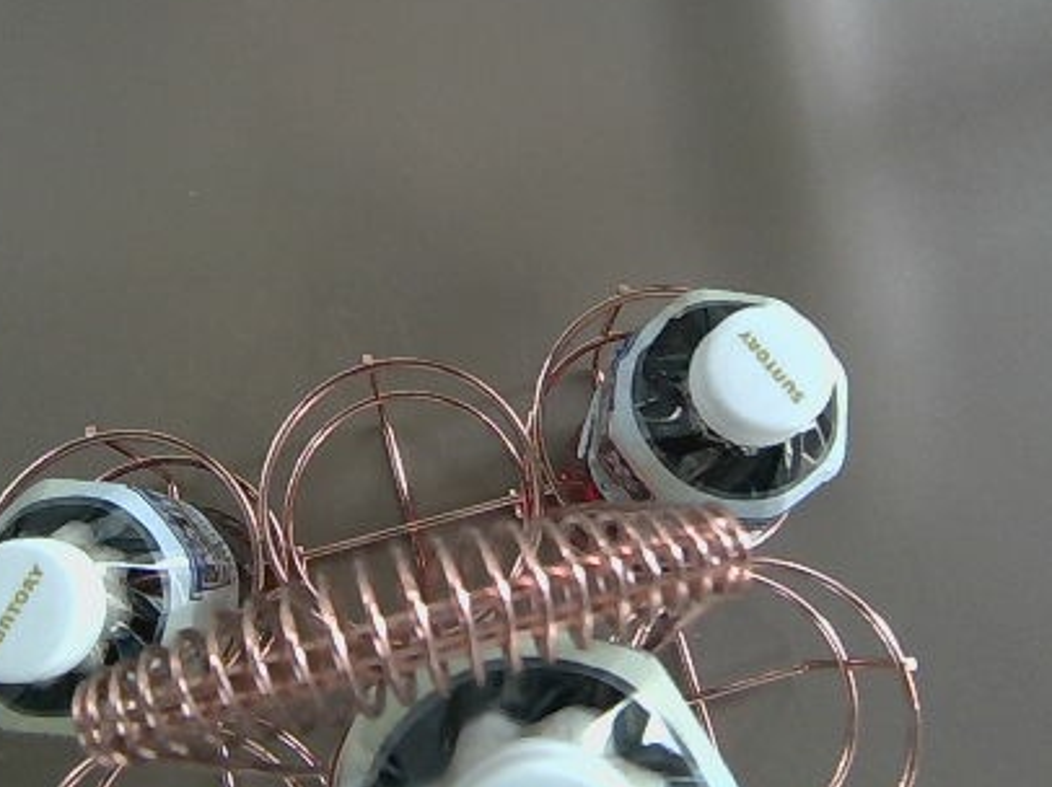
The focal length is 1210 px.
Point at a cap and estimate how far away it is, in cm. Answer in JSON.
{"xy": [29, 599], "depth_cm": 24.4}
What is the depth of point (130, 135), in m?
0.509
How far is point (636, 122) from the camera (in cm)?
51.6
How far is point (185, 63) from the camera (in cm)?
52.0
